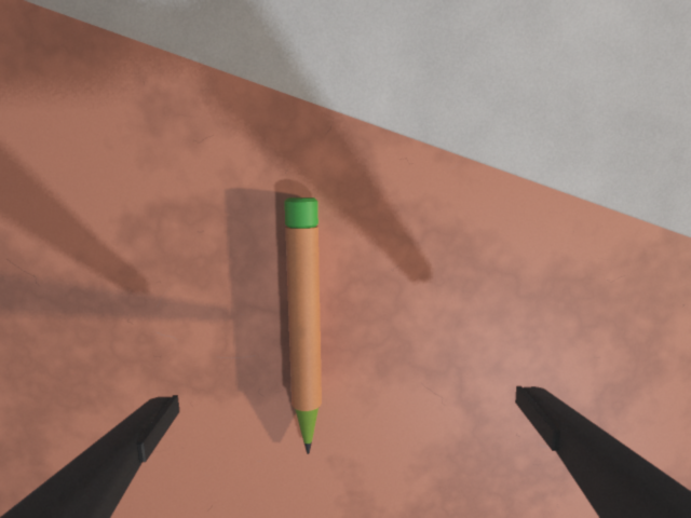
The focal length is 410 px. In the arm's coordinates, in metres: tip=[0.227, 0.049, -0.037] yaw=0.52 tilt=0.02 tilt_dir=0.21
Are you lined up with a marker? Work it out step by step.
Marker: pixel (303, 311)
Going straight down, the gripper lands at: (344, 341)
Gap right in the image ≈ -0.013 m
Gap up in the image ≈ 0.017 m
Image right, in the arm's axes = (cos(yaw), sin(yaw)) = (cos(0.52), sin(0.52)) = (0.868, 0.497)
Image up, in the arm's axes = (-sin(yaw), cos(yaw)) = (-0.497, 0.868)
Move = gap right × image right + gap up × image up = -0.013 × (0.868, 0.497) + 0.017 × (-0.497, 0.868) = (-0.020, 0.008) m
Goal = tip + move = (0.227, 0.049) + (-0.020, 0.008) = (0.207, 0.057) m
Distance to move = √((-0.020)² + 0.008²) = 0.022 m
Lined up (within 0.02 m)? 0.022 ≥ 0.02, so no
